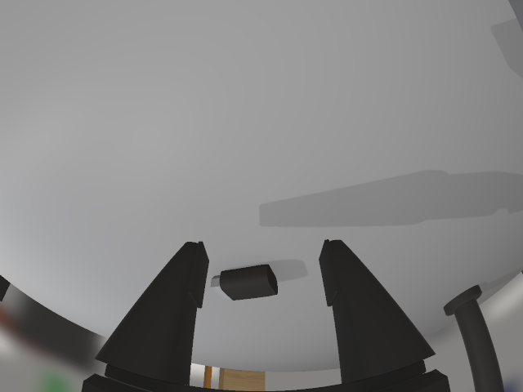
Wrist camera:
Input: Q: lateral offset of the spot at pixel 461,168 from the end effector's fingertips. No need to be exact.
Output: Right by 13 centimetres.
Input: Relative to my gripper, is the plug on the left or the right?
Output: Left.
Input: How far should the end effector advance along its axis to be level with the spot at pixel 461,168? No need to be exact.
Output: Roughly 2 centimetres.
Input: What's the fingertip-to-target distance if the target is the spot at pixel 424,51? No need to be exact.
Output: Roughly 12 centimetres.
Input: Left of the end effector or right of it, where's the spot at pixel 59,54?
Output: Left.
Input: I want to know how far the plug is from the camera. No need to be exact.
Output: Roughly 14 centimetres.
